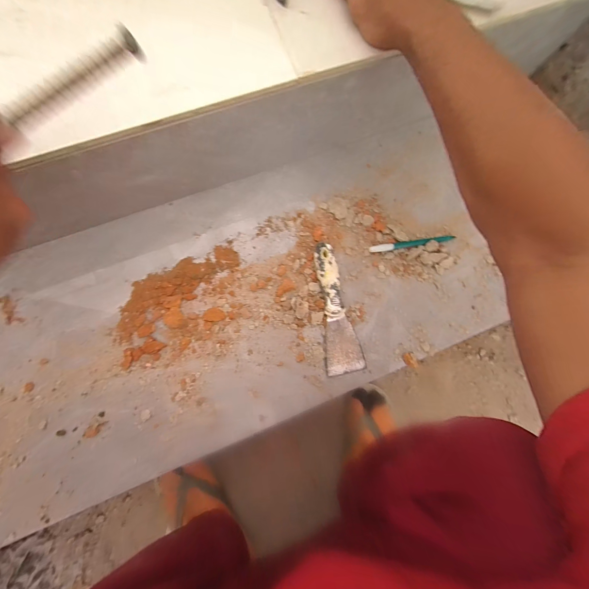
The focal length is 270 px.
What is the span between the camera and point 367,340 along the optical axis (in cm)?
41.1

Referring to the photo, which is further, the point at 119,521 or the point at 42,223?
the point at 119,521

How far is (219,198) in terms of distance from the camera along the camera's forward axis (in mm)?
428

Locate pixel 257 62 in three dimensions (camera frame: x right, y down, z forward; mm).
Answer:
(-40, -253, 296)

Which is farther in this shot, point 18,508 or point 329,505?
point 329,505

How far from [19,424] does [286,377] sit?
36.3 cm

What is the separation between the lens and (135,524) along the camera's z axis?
519 mm

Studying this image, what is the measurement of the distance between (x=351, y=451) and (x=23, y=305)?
59.2 cm

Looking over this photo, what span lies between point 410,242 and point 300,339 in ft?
0.758

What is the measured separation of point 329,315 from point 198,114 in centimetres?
29.4

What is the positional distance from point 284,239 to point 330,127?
17.2cm

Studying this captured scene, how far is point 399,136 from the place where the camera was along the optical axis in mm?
450

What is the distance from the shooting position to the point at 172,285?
1.310 feet

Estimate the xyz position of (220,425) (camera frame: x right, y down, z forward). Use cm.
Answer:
(-10.4, 18.4, 38.1)

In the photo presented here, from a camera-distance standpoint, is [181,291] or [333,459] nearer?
[181,291]

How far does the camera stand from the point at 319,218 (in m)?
0.431

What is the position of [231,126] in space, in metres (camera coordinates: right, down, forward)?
(-0.076, -0.201, 0.325)

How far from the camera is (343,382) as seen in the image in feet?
1.318

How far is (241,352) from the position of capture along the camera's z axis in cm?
39.8

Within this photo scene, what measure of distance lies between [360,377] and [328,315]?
104 millimetres

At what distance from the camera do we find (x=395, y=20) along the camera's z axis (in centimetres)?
26.0
